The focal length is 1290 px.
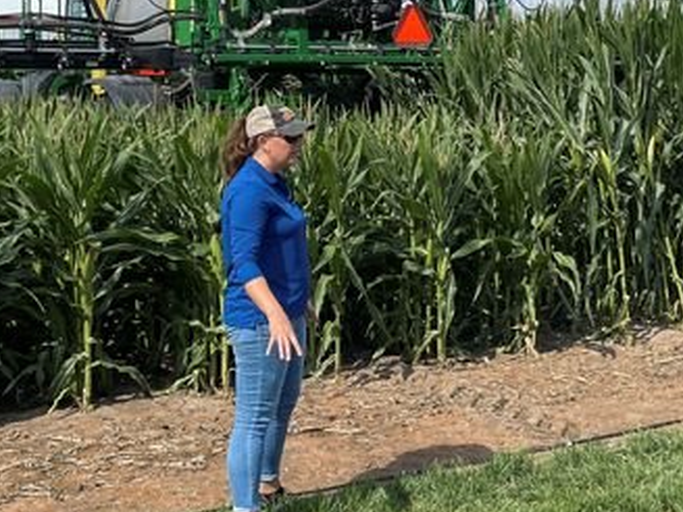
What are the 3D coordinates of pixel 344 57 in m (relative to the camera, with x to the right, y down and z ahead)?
(0.02, -1.65, 10.64)

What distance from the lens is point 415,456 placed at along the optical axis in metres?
5.81

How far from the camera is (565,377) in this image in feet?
23.7

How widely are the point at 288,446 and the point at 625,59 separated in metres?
3.96

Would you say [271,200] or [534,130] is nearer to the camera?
[271,200]

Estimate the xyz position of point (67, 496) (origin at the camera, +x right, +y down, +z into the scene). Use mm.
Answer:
(-1081, 944, 5383)

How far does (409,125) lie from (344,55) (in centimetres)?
282

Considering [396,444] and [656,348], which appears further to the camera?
[656,348]

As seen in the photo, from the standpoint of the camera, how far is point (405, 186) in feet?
24.0

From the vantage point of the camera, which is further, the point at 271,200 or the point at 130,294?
the point at 130,294

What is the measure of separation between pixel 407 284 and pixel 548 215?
3.64 feet

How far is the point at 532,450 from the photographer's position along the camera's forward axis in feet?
19.3

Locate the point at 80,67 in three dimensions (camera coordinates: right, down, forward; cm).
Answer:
(-218, -158, 1087)

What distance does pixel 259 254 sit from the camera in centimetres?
458

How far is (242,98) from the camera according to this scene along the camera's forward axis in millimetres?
10498

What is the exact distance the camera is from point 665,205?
8.43m

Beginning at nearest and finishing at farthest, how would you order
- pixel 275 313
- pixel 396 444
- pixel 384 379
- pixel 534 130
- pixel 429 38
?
pixel 275 313, pixel 396 444, pixel 384 379, pixel 534 130, pixel 429 38

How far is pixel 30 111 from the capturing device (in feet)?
25.0

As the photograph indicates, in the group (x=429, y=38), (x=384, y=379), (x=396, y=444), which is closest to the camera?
(x=396, y=444)

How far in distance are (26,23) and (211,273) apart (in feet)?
14.4

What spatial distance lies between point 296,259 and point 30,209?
221cm

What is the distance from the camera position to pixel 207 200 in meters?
6.74

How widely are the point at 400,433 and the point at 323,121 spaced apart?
97.5 inches
